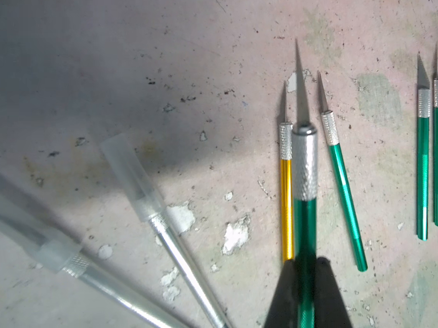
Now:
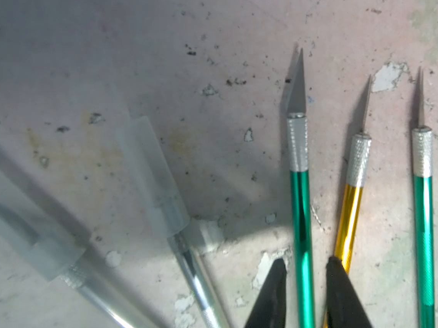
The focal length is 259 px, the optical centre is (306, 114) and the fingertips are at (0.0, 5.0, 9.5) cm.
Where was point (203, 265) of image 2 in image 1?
[181, 242]
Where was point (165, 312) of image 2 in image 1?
[154, 289]
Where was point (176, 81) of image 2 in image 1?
[142, 105]
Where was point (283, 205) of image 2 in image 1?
[237, 184]
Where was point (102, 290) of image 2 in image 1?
[100, 276]
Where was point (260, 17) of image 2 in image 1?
[199, 51]
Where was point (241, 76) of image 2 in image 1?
[191, 94]
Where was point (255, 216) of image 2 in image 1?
[217, 196]
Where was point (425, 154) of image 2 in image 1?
[331, 129]
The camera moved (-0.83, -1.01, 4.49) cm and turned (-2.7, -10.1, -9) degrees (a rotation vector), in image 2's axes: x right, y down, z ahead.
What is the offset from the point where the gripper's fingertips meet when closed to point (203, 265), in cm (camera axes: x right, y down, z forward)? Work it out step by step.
Same point in image 1: (181, 242)
Lens distortion: small
Corrected for the turn = (181, 242) rotated by (2.7, 10.1, 9) degrees = (220, 203)
Disparity in y = 203 - 265 = -62 px
Pixels from centre = 203 - 114 = 89 px
Depth = (focal length * move down - pixels from centre * move ahead) / disparity = (259 * (-1.01) - 89 * 4.49) / (-62) = (-261.59 - 399.61) / (-62) = -661.2 / (-62) = 10.7 cm
Right of the camera ~ -4.3 cm
Down from the camera ~ 5.8 cm
From the fingertips = (right, down, depth) - fingertips = (-4.3, 5.8, 10.7) - (0.0, 5.0, 9.5) = (-4.3, 0.8, 1.2) cm
Would closing now pinch that exact spot? maybe
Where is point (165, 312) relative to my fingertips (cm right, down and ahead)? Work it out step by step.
Same point in image 1: (154, 289)
Lens distortion: small
Corrected for the turn = (154, 289) rotated by (2.7, 10.1, 9) degrees = (192, 238)
Disparity in y = 238 - 312 = -74 px
Pixels from centre = 238 - 114 = 124 px
Depth = (focal length * move down - pixels from centre * move ahead) / disparity = (259 * (-1.01) - 124 * 4.49) / (-74) = (-261.59 - 556.76) / (-74) = -818.35 / (-74) = 11.1 cm
Right of the camera ~ -6.1 cm
Down from the camera ~ 8.0 cm
From the fingertips = (right, down, depth) - fingertips = (-6.1, 8.0, 11.1) - (0.0, 5.0, 9.5) = (-6.1, 3.0, 1.6) cm
Would closing now pinch that exact spot? no
